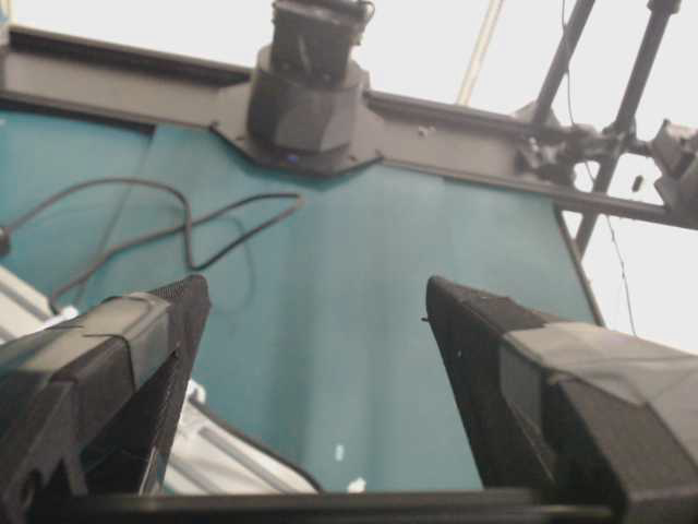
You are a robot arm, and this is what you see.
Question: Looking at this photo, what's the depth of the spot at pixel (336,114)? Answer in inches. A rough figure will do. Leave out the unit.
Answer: 30

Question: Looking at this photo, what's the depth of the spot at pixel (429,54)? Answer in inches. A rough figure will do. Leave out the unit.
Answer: 59

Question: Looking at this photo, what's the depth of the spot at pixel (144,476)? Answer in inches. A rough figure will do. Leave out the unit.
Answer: 5

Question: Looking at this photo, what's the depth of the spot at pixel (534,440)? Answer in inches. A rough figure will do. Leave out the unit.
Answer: 5

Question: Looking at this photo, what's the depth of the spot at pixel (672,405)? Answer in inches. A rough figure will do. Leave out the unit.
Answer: 4

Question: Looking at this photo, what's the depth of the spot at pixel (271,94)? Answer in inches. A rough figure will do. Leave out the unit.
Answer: 29

